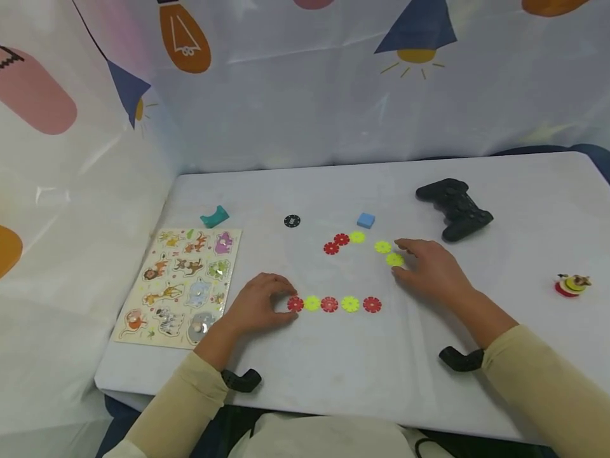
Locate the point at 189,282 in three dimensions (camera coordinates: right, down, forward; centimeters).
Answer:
(-25.2, 12.9, 61.1)

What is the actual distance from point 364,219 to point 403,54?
34.6cm

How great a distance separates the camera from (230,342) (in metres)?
0.465

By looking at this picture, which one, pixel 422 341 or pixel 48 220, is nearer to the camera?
pixel 48 220

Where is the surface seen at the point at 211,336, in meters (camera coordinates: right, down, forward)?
(-0.152, 0.195, 0.459)

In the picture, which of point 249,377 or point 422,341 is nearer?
point 249,377

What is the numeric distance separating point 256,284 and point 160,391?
226 millimetres

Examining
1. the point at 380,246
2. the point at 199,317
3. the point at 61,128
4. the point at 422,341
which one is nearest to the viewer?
the point at 61,128

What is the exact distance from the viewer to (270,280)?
21.23 inches

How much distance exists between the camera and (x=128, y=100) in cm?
53.5

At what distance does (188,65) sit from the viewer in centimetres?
55.3

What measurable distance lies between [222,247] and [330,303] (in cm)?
27.9

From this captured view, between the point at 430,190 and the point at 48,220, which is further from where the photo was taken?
the point at 430,190

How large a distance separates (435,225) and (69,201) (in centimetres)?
68.5

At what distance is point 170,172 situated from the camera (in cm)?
78.1

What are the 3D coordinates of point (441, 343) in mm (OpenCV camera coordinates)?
(220, 209, 502)

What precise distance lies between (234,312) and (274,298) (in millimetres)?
105

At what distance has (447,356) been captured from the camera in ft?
1.531

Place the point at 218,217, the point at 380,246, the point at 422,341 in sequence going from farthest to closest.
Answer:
the point at 218,217 > the point at 380,246 > the point at 422,341

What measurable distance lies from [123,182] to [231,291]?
1.078ft

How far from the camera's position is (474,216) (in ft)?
1.941

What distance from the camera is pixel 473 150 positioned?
0.735 m

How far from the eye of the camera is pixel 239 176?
0.810 metres
